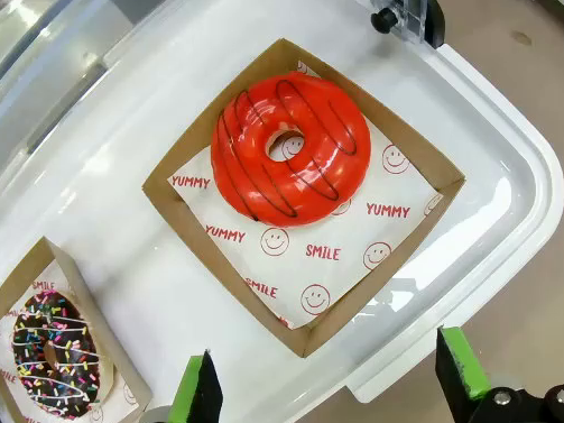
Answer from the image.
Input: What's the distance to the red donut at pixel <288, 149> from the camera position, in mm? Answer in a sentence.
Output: From the lens, the red donut at pixel <288, 149> is about 236 millimeters away.
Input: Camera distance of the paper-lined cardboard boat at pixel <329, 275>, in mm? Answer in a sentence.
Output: From the viewpoint of this photo, the paper-lined cardboard boat at pixel <329, 275> is 225 millimeters away.
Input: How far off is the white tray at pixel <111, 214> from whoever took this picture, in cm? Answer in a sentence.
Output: The white tray at pixel <111, 214> appears at a camera distance of 27.2 centimeters.
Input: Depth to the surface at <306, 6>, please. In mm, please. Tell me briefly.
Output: The surface at <306, 6> is at a depth of 260 millimeters.
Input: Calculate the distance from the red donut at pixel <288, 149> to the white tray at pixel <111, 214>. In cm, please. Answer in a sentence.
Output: The white tray at pixel <111, 214> lies at a distance from the red donut at pixel <288, 149> of about 13.6 centimeters.
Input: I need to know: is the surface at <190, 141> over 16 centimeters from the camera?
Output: yep
